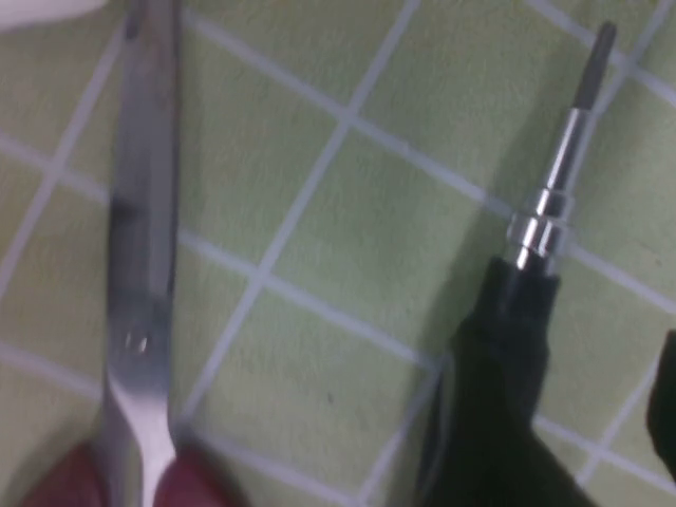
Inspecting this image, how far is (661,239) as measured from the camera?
0.156 meters

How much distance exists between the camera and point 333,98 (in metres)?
0.139

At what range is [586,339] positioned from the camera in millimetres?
160

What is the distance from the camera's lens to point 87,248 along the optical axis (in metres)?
0.132

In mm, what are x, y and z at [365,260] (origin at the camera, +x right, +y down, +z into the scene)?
(9, 0, 147)

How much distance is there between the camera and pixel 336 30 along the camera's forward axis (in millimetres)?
136

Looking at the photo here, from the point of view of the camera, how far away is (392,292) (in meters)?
0.151

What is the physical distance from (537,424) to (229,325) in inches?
3.25

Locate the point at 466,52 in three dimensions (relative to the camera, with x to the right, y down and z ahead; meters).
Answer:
(0.030, -0.046, 0.141)

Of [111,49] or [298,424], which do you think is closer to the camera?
[111,49]

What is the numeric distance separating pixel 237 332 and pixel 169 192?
0.116 feet

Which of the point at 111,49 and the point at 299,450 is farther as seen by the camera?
the point at 299,450

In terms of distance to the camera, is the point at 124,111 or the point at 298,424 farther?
the point at 298,424

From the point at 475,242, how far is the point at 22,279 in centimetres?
10.0

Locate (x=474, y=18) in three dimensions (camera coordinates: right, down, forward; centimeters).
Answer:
(3.2, -5.3, 14.0)

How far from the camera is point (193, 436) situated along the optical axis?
0.493 feet

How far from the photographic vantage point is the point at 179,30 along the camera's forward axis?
130 millimetres

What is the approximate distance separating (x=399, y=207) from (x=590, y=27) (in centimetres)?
5.8

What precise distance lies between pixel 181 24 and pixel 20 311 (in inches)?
2.66

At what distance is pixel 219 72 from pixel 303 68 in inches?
0.71

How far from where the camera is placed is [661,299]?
16.0 centimetres
